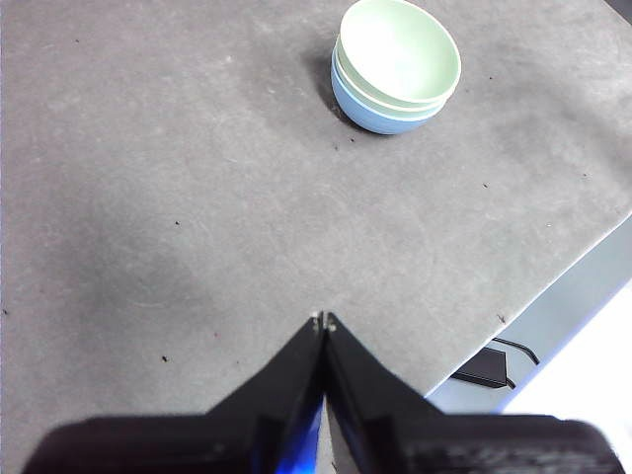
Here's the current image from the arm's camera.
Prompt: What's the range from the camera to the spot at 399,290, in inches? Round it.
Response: about 17 in

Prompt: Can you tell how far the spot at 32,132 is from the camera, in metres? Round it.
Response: about 0.42 m

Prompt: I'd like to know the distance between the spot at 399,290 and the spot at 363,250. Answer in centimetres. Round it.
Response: about 5 cm

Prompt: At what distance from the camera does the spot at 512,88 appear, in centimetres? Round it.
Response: about 63 cm

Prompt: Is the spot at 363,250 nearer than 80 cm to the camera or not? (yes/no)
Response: yes

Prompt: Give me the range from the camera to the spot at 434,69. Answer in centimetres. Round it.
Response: about 52 cm

